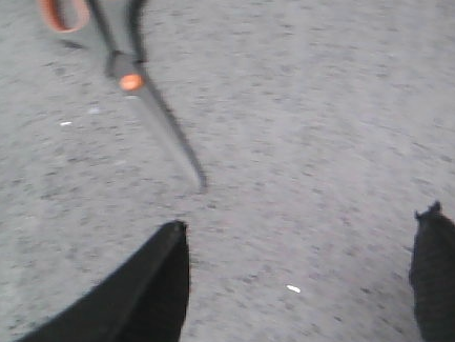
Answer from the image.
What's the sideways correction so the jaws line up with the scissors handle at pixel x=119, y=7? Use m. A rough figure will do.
0.11 m left.
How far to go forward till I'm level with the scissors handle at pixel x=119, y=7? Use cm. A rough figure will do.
23 cm.
